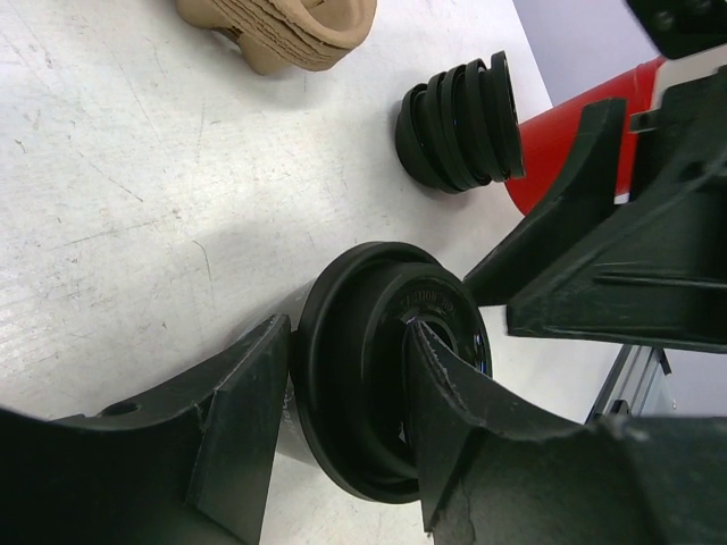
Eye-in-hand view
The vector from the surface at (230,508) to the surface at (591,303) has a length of 14.0 cm.
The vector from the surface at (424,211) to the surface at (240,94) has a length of 16.0 cm.
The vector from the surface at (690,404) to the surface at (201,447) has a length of 82.8 cm.
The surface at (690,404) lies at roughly 68.2 cm from the camera.
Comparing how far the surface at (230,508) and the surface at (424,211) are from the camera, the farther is the surface at (424,211).
